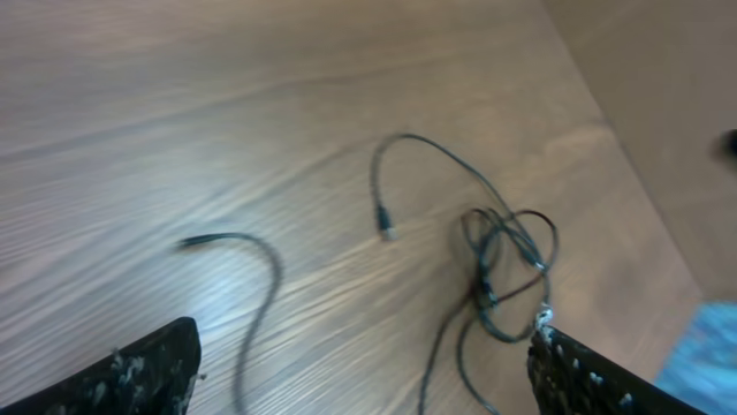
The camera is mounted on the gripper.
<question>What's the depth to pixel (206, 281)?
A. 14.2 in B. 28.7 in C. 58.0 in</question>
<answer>A.</answer>
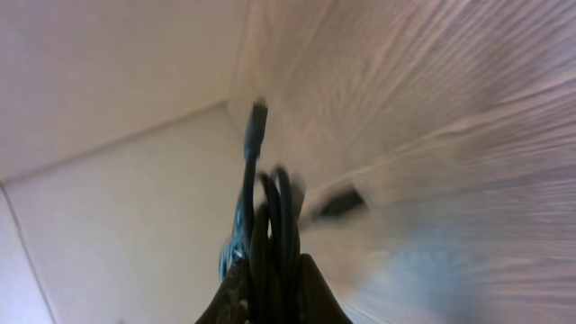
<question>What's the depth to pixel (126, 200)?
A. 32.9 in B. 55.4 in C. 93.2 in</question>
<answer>A.</answer>
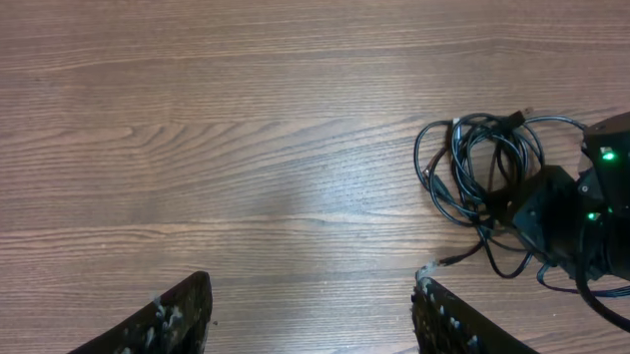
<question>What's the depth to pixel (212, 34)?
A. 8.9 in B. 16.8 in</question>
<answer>B.</answer>
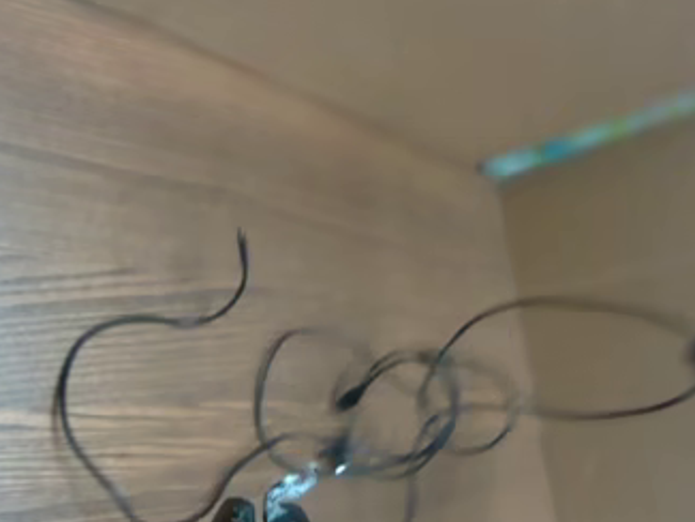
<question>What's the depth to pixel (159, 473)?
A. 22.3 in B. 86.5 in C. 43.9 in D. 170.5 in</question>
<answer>A.</answer>
